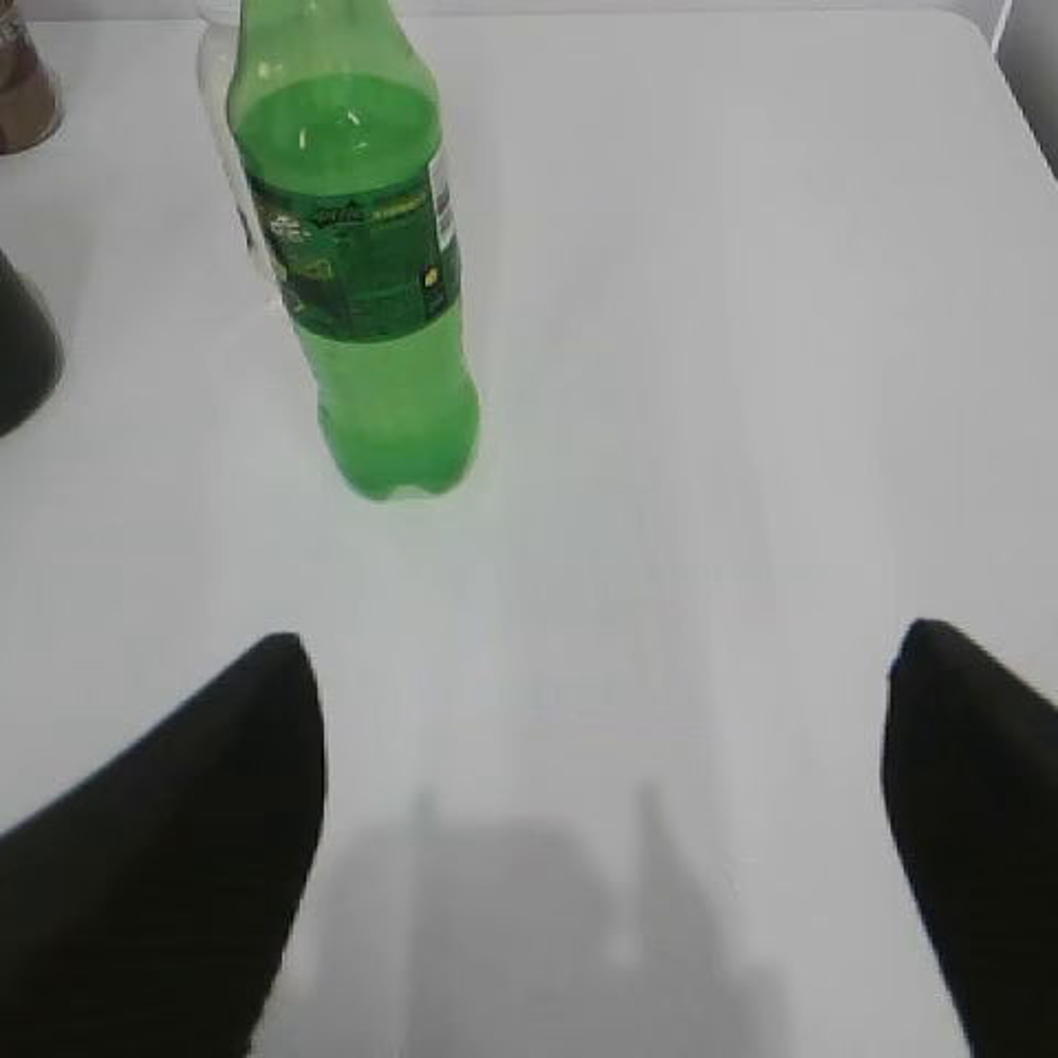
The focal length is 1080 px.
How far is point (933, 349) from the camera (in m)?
0.46
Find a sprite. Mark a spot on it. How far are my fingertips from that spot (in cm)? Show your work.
Where the fingertips would meet: at (611, 715), depth ≈ 12.1 cm
Sprite: at (358, 265), depth ≈ 30.2 cm
Ahead = object depth - fingertip depth = 30.2 - 12.1 = 18.1 cm
Right of the fingertips ≈ -7.2 cm
Down from the fingertips ≈ -8.8 cm
Straight-line distance = √(ahead² + right² + down²) = √(18.1² + (-7.2)² + (-8.8)²) = 21.4 cm
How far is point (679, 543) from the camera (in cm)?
40.5
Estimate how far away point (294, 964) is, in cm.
31.5
